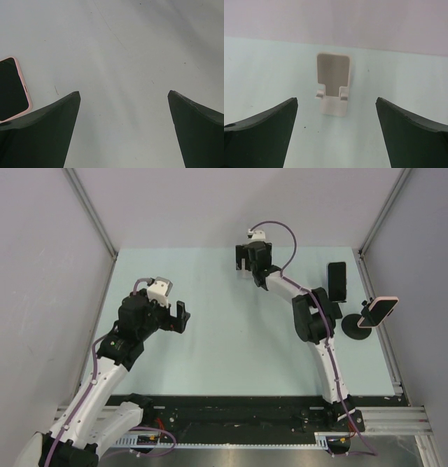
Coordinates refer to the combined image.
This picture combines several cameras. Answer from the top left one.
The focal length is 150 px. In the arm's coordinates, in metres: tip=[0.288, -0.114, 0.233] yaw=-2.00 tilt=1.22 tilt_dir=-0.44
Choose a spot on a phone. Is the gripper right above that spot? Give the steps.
Phone: at (12, 88)
Spot straight below the gripper: (123, 114)
Gap right in the picture ≈ -0.265 m
Gap up in the picture ≈ 0.061 m
Picture right, in the arm's axes = (cos(yaw), sin(yaw)) = (cos(-2.00), sin(-2.00)) = (-0.416, -0.909)
Picture up, in the arm's axes = (-sin(yaw), cos(yaw)) = (0.909, -0.416)
Move = gap right * picture right + gap up * picture up = -0.265 * (-0.416, -0.909) + 0.061 * (0.909, -0.416) = (0.166, 0.216) m
Goal = tip + move = (0.288, -0.114) + (0.166, 0.216) = (0.454, 0.102) m
Length of the move = sqrt(0.166^2 + 0.216^2) = 0.272 m
Lined up (within 0.02 m)? 0.272 >= 0.02, so no
